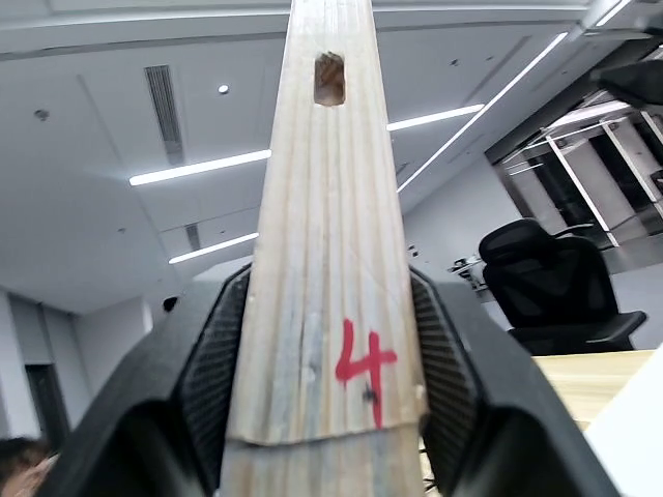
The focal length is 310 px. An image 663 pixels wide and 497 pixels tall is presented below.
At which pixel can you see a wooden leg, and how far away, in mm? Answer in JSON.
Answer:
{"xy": [328, 208], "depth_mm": 82}

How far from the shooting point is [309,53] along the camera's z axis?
10.4 cm

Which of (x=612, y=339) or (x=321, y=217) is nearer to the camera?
(x=321, y=217)

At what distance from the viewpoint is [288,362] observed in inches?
2.57

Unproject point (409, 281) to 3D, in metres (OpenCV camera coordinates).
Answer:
(0.020, 0.006, 0.077)

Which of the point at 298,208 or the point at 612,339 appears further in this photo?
the point at 612,339

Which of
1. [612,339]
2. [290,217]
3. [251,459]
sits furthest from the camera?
[612,339]

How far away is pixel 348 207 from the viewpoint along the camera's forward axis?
0.273 feet

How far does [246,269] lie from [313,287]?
0.066 ft

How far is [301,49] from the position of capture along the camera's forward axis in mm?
104

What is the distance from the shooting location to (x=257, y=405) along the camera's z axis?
0.203ft

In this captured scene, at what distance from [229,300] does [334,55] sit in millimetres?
88

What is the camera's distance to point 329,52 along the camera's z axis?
0.345 feet

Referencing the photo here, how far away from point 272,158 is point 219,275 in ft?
0.12

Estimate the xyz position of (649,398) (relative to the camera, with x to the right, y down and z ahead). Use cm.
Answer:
(58.8, 25.9, 56.9)

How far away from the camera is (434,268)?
8.0 centimetres

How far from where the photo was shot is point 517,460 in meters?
0.05
